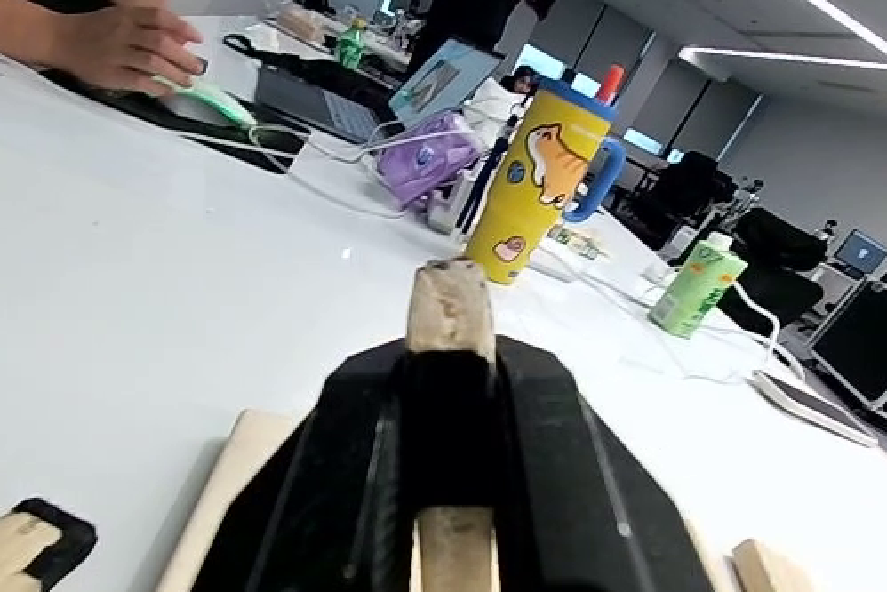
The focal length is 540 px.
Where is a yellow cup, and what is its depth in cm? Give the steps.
Position in the image: (566, 125)
Edge pixels: (502, 283), (594, 100)
Size in pixels = √((594 - 502)² + (283 - 100)²) = 205 px
Real size ≈ 20.2 cm
Depth = focal length · real size / size in pixels = 540 · 20.2 / 205 = 53.2 cm
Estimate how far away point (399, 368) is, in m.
0.08
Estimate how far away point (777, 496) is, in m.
0.44
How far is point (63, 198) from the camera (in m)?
0.34
